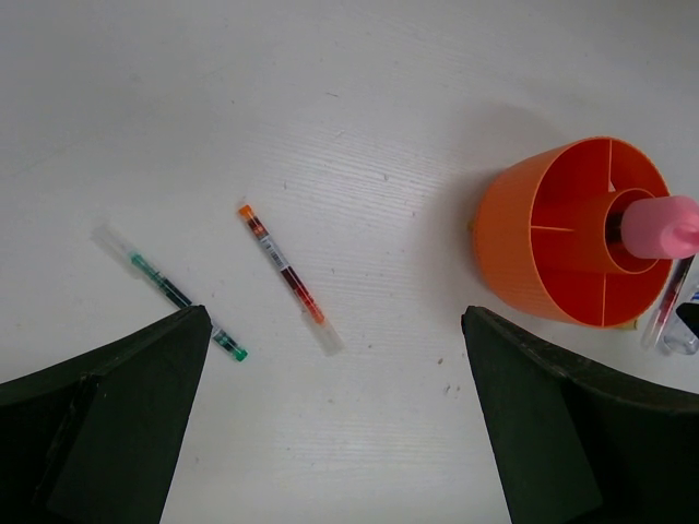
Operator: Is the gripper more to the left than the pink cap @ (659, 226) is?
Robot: yes
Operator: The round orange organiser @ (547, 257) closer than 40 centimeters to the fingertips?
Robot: yes
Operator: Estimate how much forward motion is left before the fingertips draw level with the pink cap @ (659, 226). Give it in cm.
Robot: Approx. 10.6 centimeters.
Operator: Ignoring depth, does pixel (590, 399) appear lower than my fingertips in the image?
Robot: Yes.
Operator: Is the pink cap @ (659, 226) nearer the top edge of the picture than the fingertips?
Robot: Yes.
